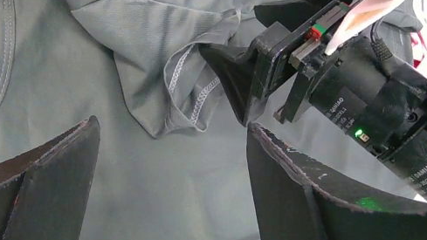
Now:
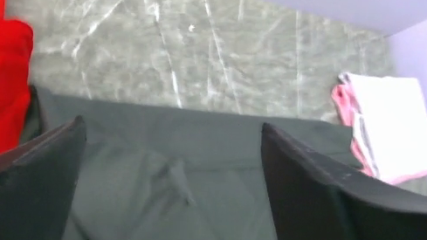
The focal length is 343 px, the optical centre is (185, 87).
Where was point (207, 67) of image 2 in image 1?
out of view
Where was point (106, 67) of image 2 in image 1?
out of view
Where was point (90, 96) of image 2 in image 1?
out of view
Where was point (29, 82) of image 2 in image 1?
out of view
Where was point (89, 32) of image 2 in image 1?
out of view
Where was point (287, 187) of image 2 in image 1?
on the gripper
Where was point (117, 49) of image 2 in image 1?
out of view
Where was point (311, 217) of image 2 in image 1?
on the gripper
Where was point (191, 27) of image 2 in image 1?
out of view
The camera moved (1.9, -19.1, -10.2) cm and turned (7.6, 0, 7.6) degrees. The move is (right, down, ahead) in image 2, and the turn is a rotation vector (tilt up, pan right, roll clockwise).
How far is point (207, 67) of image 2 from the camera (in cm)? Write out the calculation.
Same point in image 1: out of view, so can't triangulate
Depth by eye ≈ 53.7 cm
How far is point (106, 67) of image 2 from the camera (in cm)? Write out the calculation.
Same point in image 1: out of view, so can't triangulate
Depth by eye ≈ 44.9 cm
